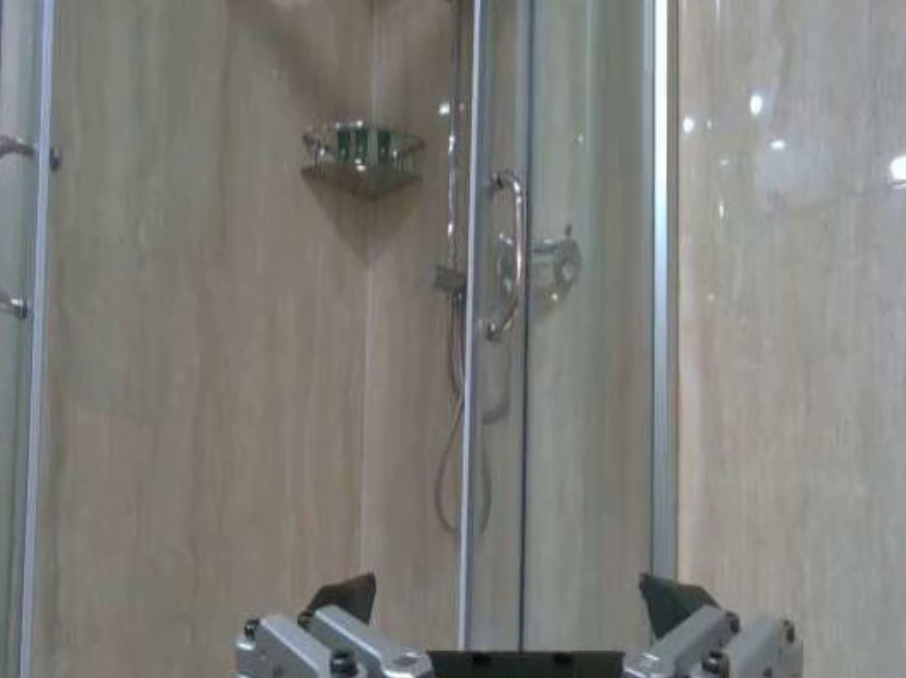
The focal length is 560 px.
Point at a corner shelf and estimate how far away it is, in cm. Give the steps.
Position in the image: (363, 157)
Edge pixels: (305, 144), (419, 172)
Apparent size = sqrt((419 - 305)**2 + (172 - 144)**2) = 117 px
True size ~ 30.2 cm
Distance from the camera = focal length * true size / apparent size = 560 * 30.2 / 117 = 144.5 cm
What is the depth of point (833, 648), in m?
0.795
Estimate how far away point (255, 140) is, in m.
1.337
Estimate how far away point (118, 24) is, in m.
1.131
